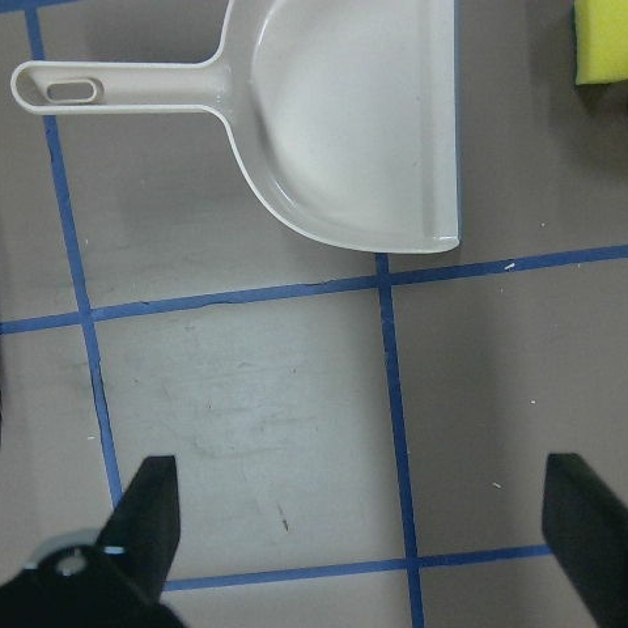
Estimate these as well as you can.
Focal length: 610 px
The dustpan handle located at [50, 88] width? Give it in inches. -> Maybe 1.2 inches.
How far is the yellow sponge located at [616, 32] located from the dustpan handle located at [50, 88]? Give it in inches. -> approx 15.0 inches
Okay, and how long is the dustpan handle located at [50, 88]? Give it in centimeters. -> About 13.2 centimeters.
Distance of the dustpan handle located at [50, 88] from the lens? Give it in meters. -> Approximately 0.388 meters.
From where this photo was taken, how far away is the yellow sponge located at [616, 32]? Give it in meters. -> Around 0.421 meters.
